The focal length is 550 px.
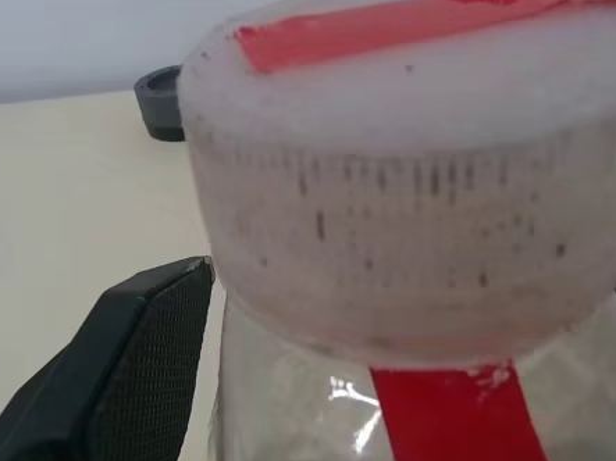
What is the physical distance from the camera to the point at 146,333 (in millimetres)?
74

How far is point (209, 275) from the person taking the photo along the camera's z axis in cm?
9.9

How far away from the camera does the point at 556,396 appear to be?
66 millimetres

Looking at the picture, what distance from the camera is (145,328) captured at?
7.3cm

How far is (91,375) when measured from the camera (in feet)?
0.212
